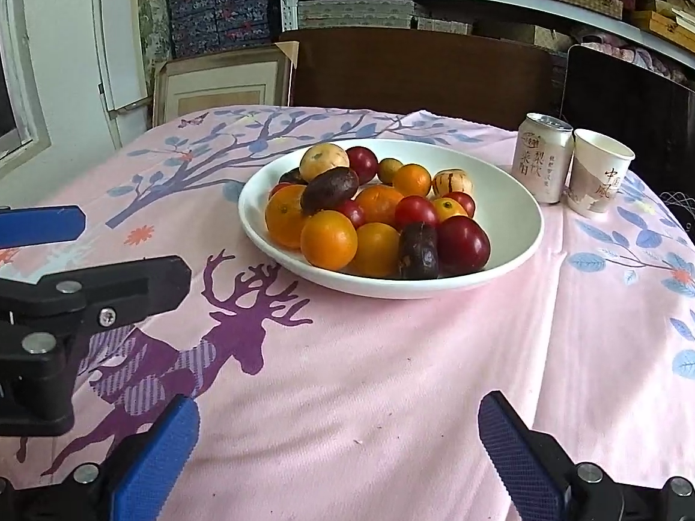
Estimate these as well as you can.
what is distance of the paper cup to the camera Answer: I'd estimate 27.9 cm.
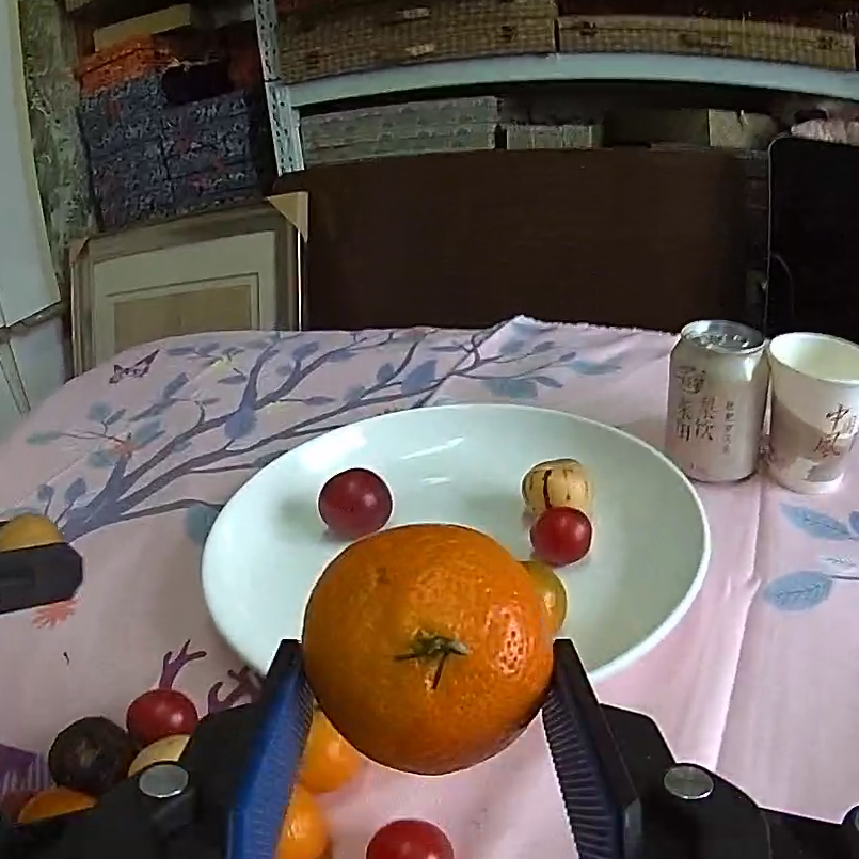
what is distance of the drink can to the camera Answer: I'd estimate 34.9 cm.
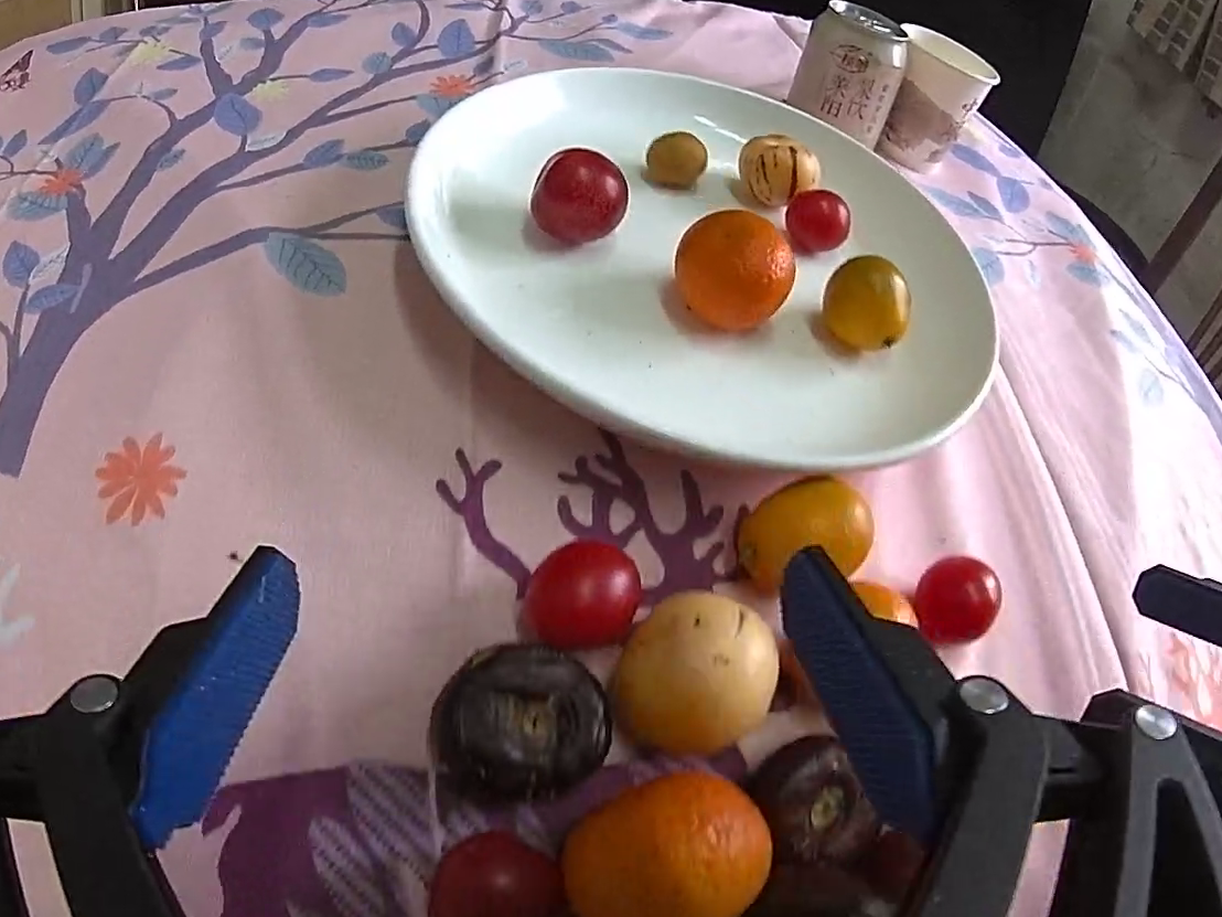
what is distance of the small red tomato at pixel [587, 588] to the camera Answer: I'd estimate 16.2 cm.
